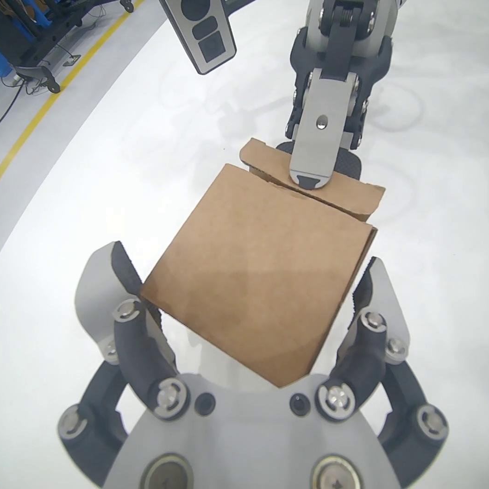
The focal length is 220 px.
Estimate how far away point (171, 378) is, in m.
0.062
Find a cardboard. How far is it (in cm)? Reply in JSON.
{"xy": [260, 269], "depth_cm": 9.5}
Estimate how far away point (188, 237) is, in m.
0.102
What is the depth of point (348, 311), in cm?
16.3
